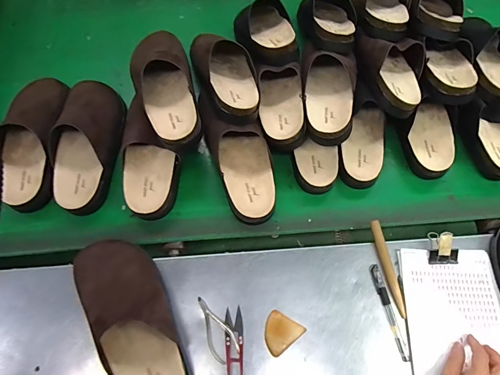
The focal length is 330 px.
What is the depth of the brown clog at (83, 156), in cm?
62.5
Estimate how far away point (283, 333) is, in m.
0.520
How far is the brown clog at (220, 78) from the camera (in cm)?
63.9
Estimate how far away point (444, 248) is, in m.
0.551
